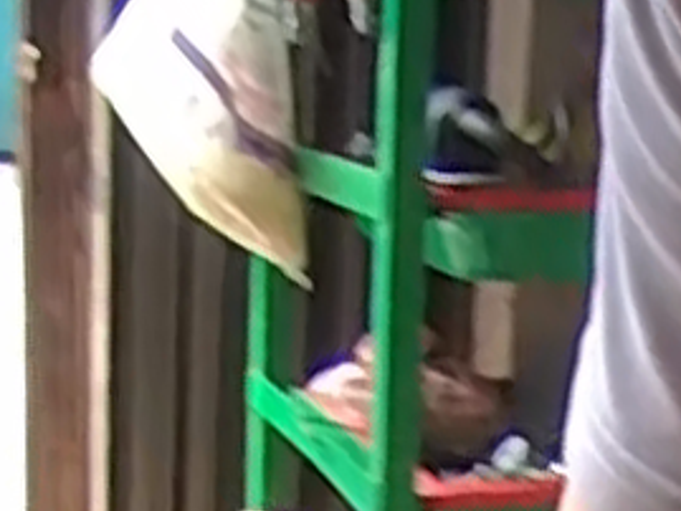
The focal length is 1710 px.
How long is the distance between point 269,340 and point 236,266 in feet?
0.396

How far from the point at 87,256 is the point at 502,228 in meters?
0.421

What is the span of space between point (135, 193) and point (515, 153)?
39.2 cm

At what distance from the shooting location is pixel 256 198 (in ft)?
3.915

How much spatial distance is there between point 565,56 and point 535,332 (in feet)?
0.743

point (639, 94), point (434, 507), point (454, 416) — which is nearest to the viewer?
point (639, 94)

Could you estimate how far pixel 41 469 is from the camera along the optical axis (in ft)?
4.772

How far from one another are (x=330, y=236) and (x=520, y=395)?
20.0 centimetres

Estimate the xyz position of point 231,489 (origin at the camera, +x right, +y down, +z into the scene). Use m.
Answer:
(-0.092, 0.199, 1.446)

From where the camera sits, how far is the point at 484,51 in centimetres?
139.6

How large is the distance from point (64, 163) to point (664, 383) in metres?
1.080

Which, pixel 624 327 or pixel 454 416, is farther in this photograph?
pixel 454 416

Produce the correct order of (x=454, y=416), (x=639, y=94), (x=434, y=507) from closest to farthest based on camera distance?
(x=639, y=94) → (x=434, y=507) → (x=454, y=416)

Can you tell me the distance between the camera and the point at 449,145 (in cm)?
107.9

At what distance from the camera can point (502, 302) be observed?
4.680ft

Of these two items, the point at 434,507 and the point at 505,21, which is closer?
the point at 434,507

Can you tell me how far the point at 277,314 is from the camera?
1.359 metres

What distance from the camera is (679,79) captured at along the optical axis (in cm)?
32.0

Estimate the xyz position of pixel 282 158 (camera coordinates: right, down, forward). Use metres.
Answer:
(-0.042, -0.069, 1.226)

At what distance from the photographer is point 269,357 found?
137.0cm

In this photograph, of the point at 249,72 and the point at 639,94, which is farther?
the point at 249,72

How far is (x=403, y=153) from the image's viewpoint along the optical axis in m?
1.014

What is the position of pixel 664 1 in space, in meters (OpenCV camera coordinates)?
(0.059, -0.046, 0.314)
